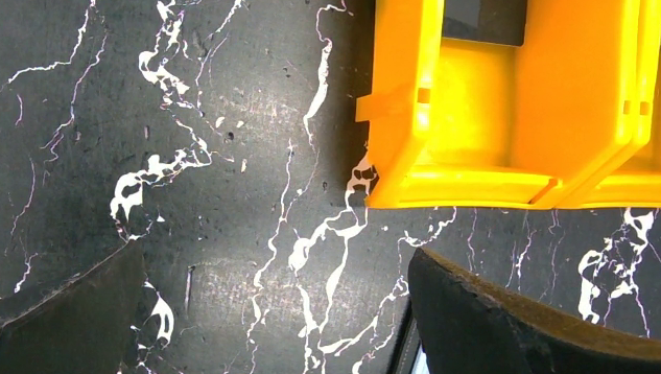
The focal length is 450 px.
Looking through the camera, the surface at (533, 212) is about 0.33 meters away.
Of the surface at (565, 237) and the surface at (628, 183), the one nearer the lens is the surface at (628, 183).
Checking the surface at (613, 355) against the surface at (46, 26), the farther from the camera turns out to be the surface at (46, 26).
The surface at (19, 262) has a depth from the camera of 0.22 meters.
